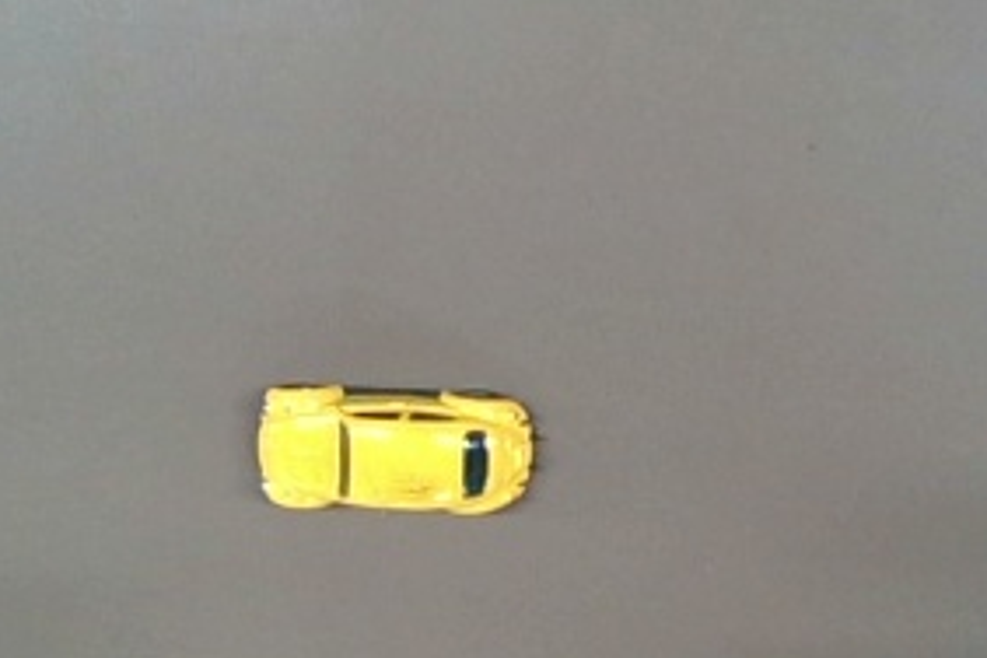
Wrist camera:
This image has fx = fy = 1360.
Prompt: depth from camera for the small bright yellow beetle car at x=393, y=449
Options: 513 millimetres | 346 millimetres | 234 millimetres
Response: 513 millimetres

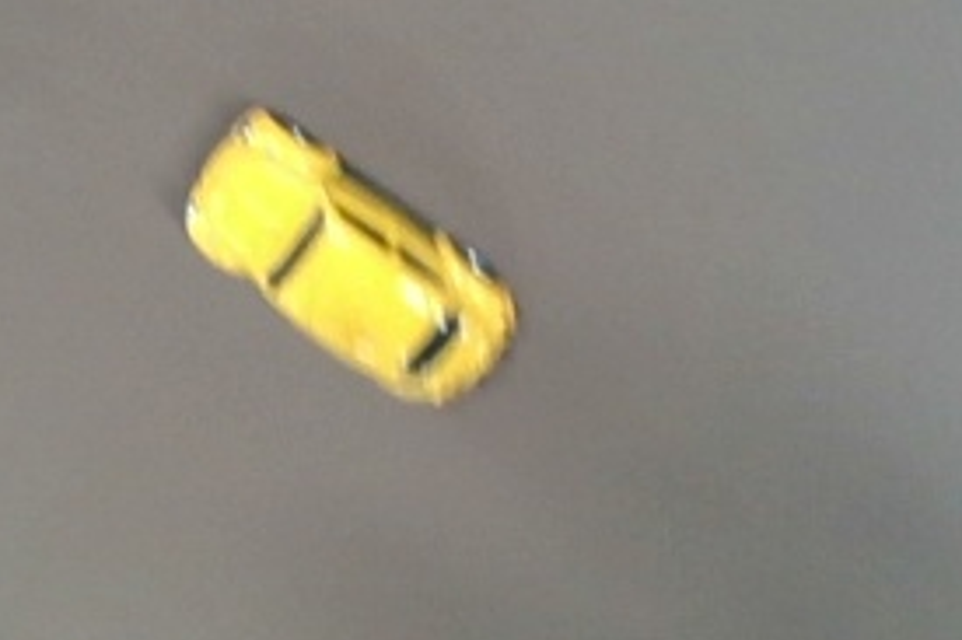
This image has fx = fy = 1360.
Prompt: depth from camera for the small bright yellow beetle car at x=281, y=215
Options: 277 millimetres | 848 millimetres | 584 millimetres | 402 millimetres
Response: 402 millimetres

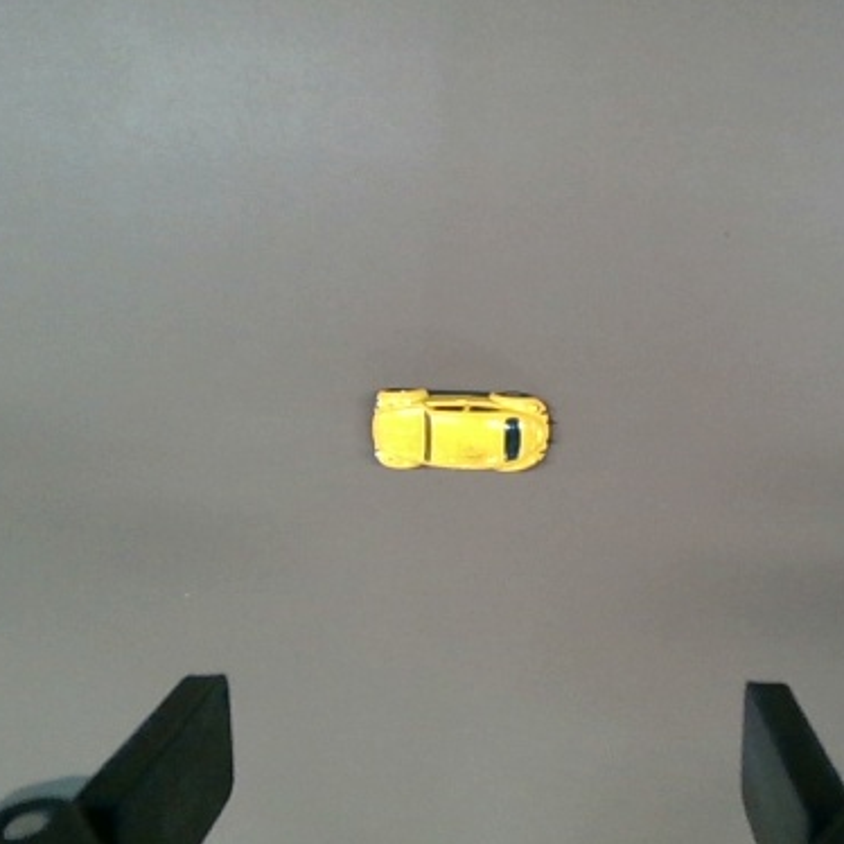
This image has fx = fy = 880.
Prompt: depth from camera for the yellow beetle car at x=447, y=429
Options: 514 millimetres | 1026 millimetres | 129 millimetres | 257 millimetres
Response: 514 millimetres

